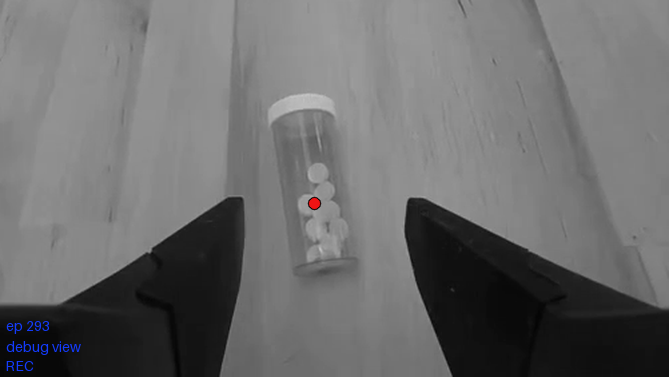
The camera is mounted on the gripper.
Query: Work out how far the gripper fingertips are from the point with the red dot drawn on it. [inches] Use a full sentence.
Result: Distance from the claw tips to the point with the red dot drawn on it is estimated at 2.1 inches.
